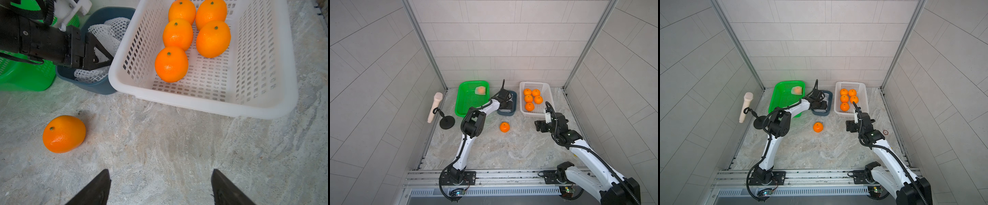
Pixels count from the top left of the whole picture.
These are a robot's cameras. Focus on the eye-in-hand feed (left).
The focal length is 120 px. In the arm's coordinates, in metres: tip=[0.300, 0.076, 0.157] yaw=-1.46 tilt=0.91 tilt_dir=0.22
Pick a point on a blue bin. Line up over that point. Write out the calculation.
Blue bin: pixel (92, 86)
Spot straight below the gripper: (170, 170)
Error right in the picture ~ -0.165 m
Error up in the picture ~ 0.156 m
Picture right, in the arm's axes = (cos(yaw), sin(yaw)) = (cos(-1.46), sin(-1.46)) = (0.111, -0.994)
Picture up, in the arm's axes = (-sin(yaw), cos(yaw)) = (0.994, 0.111)
Move = error right * picture right + error up * picture up = -0.165 * (0.111, -0.994) + 0.156 * (0.994, 0.111) = (0.137, 0.181) m
New position = tip + move = (0.300, 0.076) + (0.137, 0.181) = (0.437, 0.257) m
Distance to move = sqrt(0.137**2 + 0.181**2) = 0.227 m
Lined up before the move (within 0.02 m)? 0.227 >= 0.02, so no
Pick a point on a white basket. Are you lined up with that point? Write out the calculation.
White basket: pixel (203, 105)
Spot straight below the gripper: (170, 170)
Error right in the picture ~ 0.055 m
Error up in the picture ~ 0.076 m
Picture right, in the arm's axes = (cos(yaw), sin(yaw)) = (cos(-1.46), sin(-1.46)) = (0.111, -0.994)
Picture up, in the arm's axes = (-sin(yaw), cos(yaw)) = (0.994, 0.111)
Move = error right * picture right + error up * picture up = 0.055 * (0.111, -0.994) + 0.076 * (0.994, 0.111) = (0.082, -0.046) m
New position = tip + move = (0.300, 0.076) + (0.082, -0.046) = (0.382, 0.030) m
Distance to move = sqrt(0.082**2 + (-0.046)**2) = 0.094 m
Lined up (within 0.02 m)? 0.094 >= 0.02, so no
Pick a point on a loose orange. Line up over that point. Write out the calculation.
Loose orange: pixel (64, 134)
Spot straight below the gripper: (170, 170)
Error right in the picture ~ -0.210 m
Error up in the picture ~ 0.061 m
Picture right, in the arm's axes = (cos(yaw), sin(yaw)) = (cos(-1.46), sin(-1.46)) = (0.111, -0.994)
Picture up, in the arm's axes = (-sin(yaw), cos(yaw)) = (0.994, 0.111)
Move = error right * picture right + error up * picture up = -0.210 * (0.111, -0.994) + 0.061 * (0.994, 0.111) = (0.037, 0.216) m
New position = tip + move = (0.300, 0.076) + (0.037, 0.216) = (0.337, 0.292) m
Distance to move = sqrt(0.037**2 + 0.216**2) = 0.219 m
Lined up before the move (within 0.02 m)? 0.219 >= 0.02, so no
